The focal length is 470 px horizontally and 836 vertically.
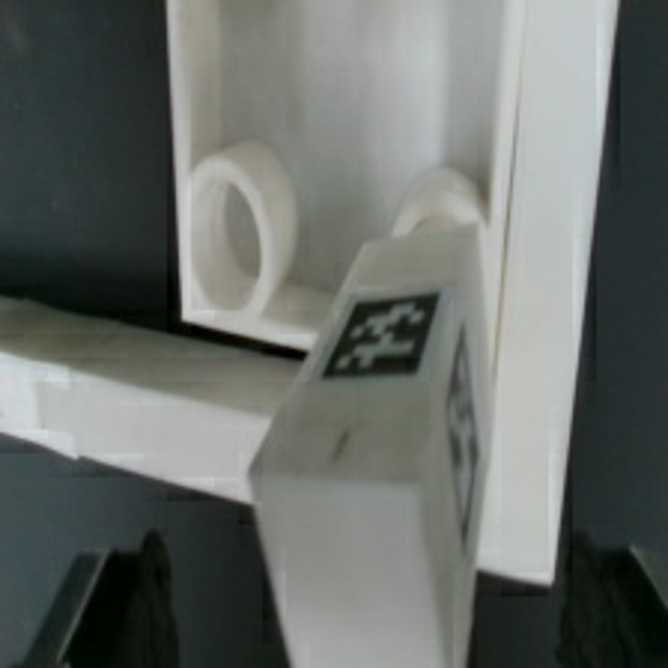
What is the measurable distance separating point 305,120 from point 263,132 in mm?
16

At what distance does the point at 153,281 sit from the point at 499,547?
14.5 cm

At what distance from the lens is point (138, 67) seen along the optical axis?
0.181m

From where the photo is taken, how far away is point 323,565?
7.8 cm

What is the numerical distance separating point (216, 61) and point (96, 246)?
76 mm

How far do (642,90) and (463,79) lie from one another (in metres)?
0.052

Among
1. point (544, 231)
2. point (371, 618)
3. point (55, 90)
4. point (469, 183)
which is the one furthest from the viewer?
point (55, 90)

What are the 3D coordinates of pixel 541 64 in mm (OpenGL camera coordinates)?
(52, 38, -122)

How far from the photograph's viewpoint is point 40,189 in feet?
0.665

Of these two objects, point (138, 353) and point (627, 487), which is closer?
point (627, 487)

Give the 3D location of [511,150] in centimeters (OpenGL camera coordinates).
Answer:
(4.6, 2.7, -12.7)

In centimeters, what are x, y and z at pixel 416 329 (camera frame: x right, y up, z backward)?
(1.5, 0.0, -9.4)

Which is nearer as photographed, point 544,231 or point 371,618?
point 371,618

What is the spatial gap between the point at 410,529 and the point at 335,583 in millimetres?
16

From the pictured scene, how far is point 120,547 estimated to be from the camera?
22.9 centimetres

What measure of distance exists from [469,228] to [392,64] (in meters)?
0.056

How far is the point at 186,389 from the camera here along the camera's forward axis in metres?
0.169

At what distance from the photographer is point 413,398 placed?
0.080m

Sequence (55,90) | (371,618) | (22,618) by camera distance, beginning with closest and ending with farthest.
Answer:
1. (371,618)
2. (55,90)
3. (22,618)

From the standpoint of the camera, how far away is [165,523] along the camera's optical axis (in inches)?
8.61

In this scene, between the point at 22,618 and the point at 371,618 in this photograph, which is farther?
the point at 22,618

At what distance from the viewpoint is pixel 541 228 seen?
0.129 meters

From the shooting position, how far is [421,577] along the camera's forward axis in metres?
0.071
